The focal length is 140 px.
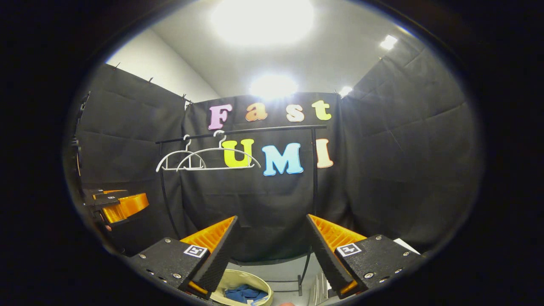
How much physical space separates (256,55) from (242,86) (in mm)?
1103

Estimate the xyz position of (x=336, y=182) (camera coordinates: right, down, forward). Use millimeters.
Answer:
(575, 272, 1116)

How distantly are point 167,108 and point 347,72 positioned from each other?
317.4 cm

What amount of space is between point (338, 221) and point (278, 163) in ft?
2.764

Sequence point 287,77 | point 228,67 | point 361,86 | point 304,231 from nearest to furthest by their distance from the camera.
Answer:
point 361,86 → point 304,231 → point 228,67 → point 287,77

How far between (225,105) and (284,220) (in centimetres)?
142.2

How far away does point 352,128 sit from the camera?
1031 mm

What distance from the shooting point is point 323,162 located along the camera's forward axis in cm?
114.7

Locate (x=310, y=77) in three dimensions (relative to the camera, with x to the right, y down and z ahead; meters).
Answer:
(0.801, -1.922, 2.392)

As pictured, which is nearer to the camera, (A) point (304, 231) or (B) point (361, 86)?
(B) point (361, 86)

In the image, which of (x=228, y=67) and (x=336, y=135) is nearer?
(x=336, y=135)

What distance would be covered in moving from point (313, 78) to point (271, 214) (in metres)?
2.958

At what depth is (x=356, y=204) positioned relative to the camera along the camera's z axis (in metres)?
0.885

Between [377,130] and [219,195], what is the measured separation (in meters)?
1.394

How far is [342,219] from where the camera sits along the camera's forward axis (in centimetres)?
101.4

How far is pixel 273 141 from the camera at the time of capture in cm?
122.8

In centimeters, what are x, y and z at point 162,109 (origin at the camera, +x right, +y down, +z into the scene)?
(-109.6, -52.1, 94.6)

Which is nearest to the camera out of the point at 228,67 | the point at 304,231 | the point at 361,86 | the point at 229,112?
the point at 361,86

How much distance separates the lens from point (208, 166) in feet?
3.983

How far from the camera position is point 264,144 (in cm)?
122.9

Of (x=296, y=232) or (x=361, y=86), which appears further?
(x=296, y=232)

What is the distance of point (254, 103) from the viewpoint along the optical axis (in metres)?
1.313

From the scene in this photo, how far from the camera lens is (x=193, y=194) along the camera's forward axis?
1.115m
